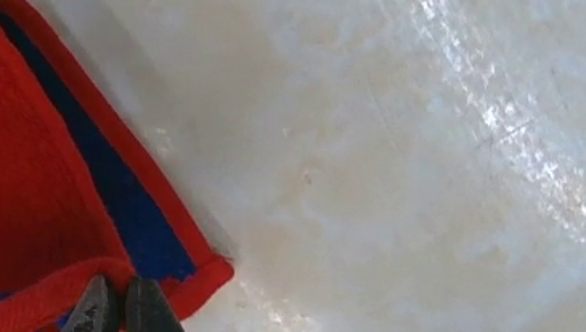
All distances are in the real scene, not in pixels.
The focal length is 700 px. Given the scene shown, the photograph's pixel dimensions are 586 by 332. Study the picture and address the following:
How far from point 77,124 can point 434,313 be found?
11.6 cm

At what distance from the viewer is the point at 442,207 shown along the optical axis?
203 mm

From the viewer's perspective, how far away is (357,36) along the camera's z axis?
7.63 inches

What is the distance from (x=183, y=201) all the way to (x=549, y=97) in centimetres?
10.1

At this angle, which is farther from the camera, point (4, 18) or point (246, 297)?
point (246, 297)

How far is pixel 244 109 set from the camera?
0.647 ft

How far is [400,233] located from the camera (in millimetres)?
205

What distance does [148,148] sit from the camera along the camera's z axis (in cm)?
19.9

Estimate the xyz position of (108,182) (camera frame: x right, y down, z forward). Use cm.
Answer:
(-5.3, 0.5, 19.5)

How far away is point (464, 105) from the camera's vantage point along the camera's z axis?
198 mm

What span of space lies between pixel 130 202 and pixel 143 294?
0.074 meters

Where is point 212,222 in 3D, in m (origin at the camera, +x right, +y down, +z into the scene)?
(-0.024, 0.017, 0.203)

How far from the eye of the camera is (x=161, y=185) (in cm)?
19.8

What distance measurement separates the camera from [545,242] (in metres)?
0.206

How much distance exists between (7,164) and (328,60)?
9.5 cm

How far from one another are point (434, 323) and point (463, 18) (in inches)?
3.35

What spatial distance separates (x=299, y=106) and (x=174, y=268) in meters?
0.059

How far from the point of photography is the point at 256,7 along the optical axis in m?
0.192

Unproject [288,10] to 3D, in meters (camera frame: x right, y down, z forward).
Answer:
(-0.002, -0.042, 0.192)
